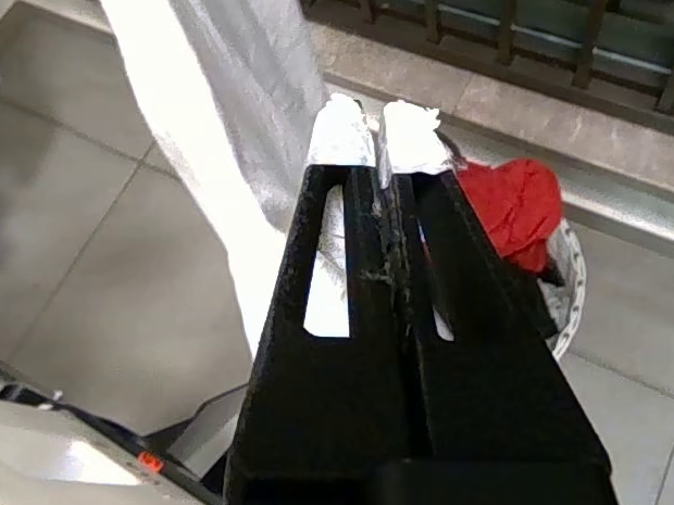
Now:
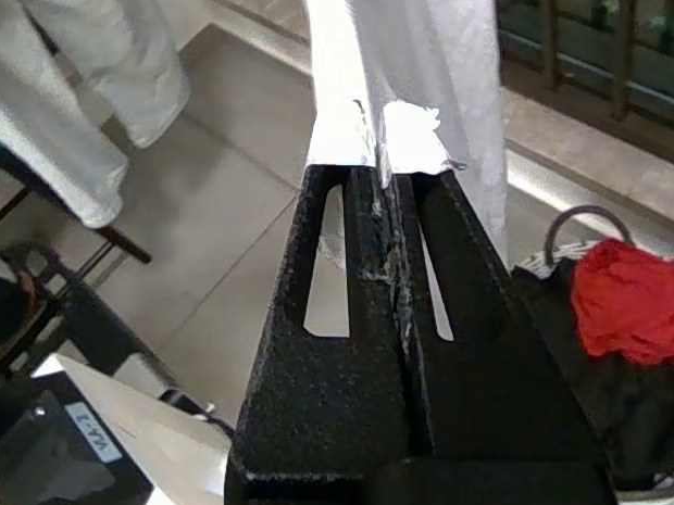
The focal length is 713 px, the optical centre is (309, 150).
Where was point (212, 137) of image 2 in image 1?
[42, 121]
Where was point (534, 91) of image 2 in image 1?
[355, 26]
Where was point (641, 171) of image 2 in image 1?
[462, 88]
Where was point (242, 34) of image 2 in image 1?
[55, 7]
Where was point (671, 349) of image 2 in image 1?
[507, 248]
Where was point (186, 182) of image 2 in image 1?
[17, 174]
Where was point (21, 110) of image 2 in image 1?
out of view
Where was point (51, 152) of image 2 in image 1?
out of view
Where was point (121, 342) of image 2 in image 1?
out of view
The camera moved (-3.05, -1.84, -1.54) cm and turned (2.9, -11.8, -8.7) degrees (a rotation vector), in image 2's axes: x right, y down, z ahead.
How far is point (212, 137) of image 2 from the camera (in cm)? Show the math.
In image 1: (42, 121)
Lens distortion: small
Without the rotation = (42, 121) rotated by (-2.9, 11.8, 8.7) degrees = (204, 131)
Disparity in x = 204 − 212 = -8 px, too small to triangulate
Estimated depth ≈ 191.7 cm
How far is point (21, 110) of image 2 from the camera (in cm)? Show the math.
In image 1: out of view, so can't triangulate
Estimated depth ≈ 110.0 cm
